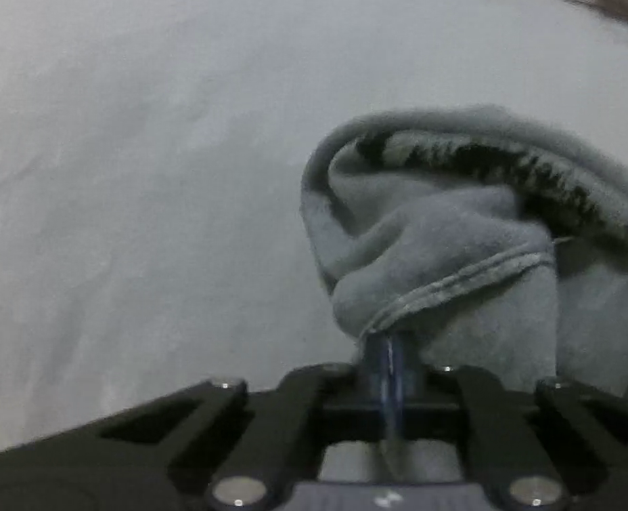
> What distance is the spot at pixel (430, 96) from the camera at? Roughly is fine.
38 centimeters.
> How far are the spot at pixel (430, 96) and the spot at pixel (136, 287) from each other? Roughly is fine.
27 centimeters.
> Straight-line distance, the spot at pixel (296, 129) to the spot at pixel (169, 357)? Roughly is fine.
18 centimeters.
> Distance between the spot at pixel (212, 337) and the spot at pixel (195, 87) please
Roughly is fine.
22 centimeters.
